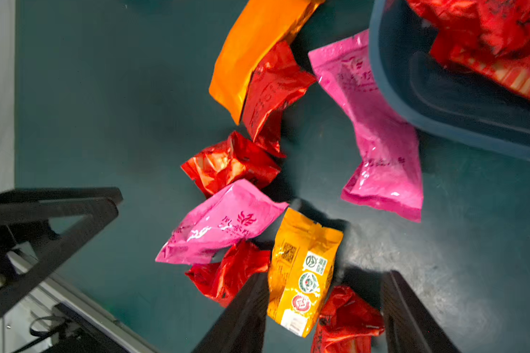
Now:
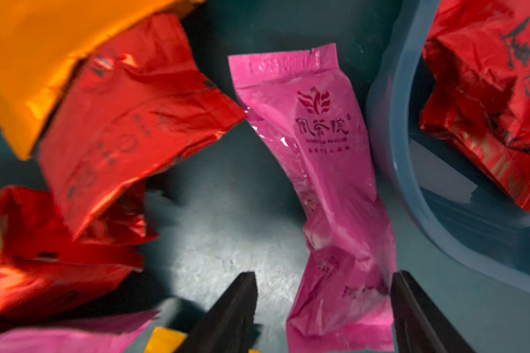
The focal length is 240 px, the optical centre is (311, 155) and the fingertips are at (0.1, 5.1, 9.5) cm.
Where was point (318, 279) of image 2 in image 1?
[359, 167]
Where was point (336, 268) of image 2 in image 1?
[366, 153]
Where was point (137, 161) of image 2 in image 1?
[271, 103]
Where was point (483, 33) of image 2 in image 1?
out of view
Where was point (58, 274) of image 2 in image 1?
[250, 166]
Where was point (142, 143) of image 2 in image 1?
[272, 96]
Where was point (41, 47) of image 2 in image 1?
[240, 72]
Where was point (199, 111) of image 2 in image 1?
[295, 80]
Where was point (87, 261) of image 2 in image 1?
[259, 163]
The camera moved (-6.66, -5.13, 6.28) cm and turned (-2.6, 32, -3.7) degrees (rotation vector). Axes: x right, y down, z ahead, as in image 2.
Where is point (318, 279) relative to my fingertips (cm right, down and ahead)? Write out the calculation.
Match in image 1: (359, 167)
Lens distortion: small
Without the rotation = (359, 167) rotated by (2.6, -32, 3.7) degrees = (220, 155)
Parallax in y = 155 − 279 = -124 px
Pixels from centre = 155 − 155 = 0 px
Depth = (focal length × move down − pixels from centre × move ahead) ÷ parallax = (240 × (-5.13) − 0 × 6.28) ÷ (-124) = (-1231.2 − 0) ÷ (-124) = -1231.2 ÷ (-124) = 9.9 cm
Right of the camera ≈ 0.3 cm
Down from the camera ≈ 4.8 cm
From the fingertips = (right, down, depth) − fingertips = (0.3, 4.8, 9.9) − (0.1, 5.1, 9.5) = (0.2, -0.3, 0.4) cm
Would closing now pinch that exact spot? yes
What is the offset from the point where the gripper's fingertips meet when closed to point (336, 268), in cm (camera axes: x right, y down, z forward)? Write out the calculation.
Match in image 1: (366, 153)
Lens distortion: small
Without the rotation = (366, 153) rotated by (2.6, -32, 3.7) degrees = (228, 141)
Parallax in y = 141 − 268 = -127 px
Pixels from centre = 141 − 155 = -14 px
Depth = (focal length × move down − pixels from centre × move ahead) ÷ parallax = (240 × (-5.13) − (-14) × 6.28) ÷ (-127) = (-1231.2 − (-87.92)) ÷ (-127) = -1143.28 ÷ (-127) = 9.0 cm
Right of the camera ≈ 0.9 cm
Down from the camera ≈ 4.0 cm
From the fingertips = (right, down, depth) − fingertips = (0.9, 4.0, 9.0) − (0.1, 5.1, 9.5) = (0.8, -1.1, -0.5) cm
Would closing now pinch that exact spot? maybe
